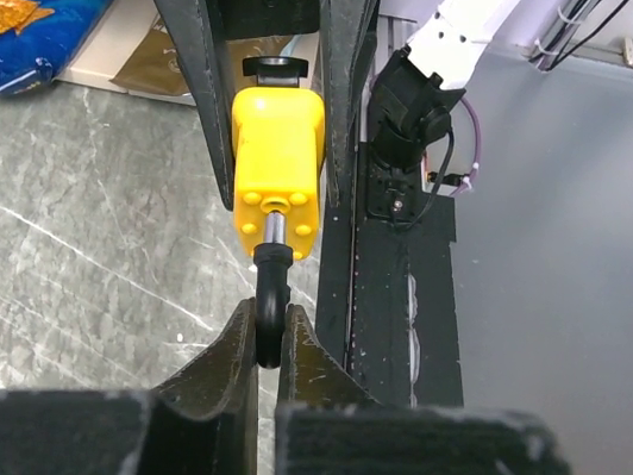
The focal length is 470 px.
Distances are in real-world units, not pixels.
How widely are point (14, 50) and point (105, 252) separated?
27.4cm

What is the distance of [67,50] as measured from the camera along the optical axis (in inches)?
21.80

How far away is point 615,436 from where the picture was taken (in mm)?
479

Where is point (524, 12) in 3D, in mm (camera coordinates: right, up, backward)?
(319, 346, -741)

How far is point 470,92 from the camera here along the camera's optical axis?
0.71 metres

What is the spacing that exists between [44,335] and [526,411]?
0.48 m

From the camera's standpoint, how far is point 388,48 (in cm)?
73.0

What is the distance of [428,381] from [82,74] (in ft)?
1.78

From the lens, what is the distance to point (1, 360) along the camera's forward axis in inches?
16.17

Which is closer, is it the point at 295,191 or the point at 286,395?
the point at 286,395

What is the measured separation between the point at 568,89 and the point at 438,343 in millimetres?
508

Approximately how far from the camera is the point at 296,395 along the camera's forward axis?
7.7cm

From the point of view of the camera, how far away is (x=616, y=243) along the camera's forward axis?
0.61m

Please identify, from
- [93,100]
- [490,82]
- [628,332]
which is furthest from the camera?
[490,82]

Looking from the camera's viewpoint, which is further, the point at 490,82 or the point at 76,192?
the point at 490,82

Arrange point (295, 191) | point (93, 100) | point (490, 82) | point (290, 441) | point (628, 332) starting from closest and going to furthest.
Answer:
point (290, 441) → point (295, 191) → point (628, 332) → point (93, 100) → point (490, 82)

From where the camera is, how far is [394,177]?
58.5 centimetres

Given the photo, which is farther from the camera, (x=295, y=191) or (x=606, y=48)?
(x=606, y=48)

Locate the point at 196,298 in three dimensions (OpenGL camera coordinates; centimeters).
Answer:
(-12.4, -6.3, -47.5)

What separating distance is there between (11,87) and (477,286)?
1.891 feet

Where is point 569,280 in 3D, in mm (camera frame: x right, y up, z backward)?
(304, -52, -568)

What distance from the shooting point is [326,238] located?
54.1 cm

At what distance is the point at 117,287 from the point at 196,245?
3.67 inches
